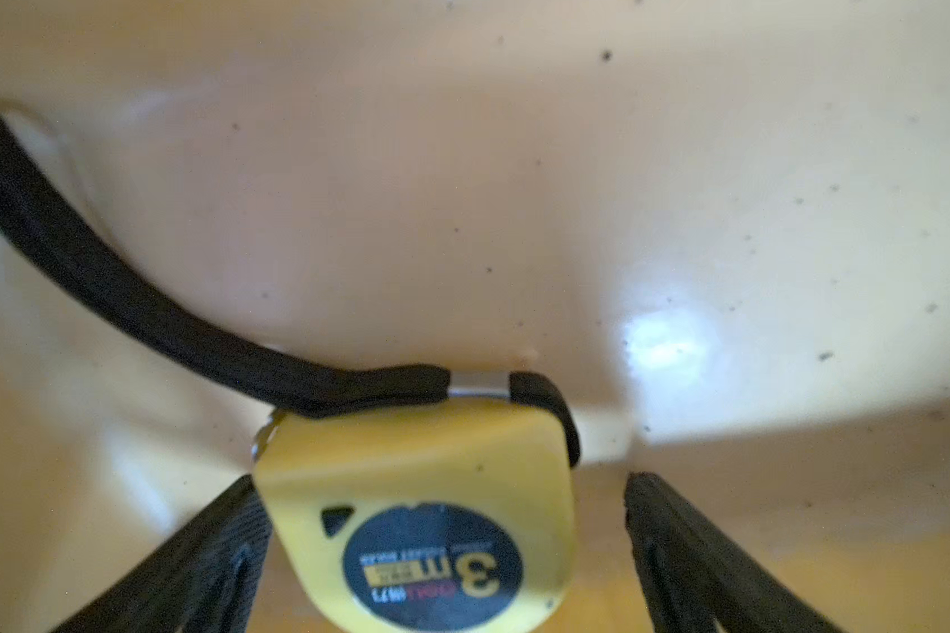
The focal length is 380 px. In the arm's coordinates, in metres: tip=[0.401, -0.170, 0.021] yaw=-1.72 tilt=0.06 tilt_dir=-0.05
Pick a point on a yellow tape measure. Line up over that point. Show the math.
Yellow tape measure: pixel (421, 519)
Where the gripper would land: (438, 501)
Error right in the image ≈ -0.003 m
Error up in the image ≈ 0.016 m, ignoring height (the point only appears below the landing spot because of the viewpoint)
Image right, in the arm's axes = (cos(yaw), sin(yaw)) = (cos(-1.72), sin(-1.72)) = (-0.149, -0.989)
Image up, in the arm's axes = (-sin(yaw), cos(yaw)) = (0.989, -0.149)
Move = error right × image right + error up × image up = -0.003 × (-0.149, -0.989) + 0.016 × (0.989, -0.149) = (0.016, 0.001) m
Goal = tip + move = (0.401, -0.170) + (0.016, 0.001) = (0.417, -0.169) m
Distance to move = √(0.016² + 0.001²) = 0.016 m
Lined up before moving (within 0.02 m)? 0.016 < 0.02, so yes
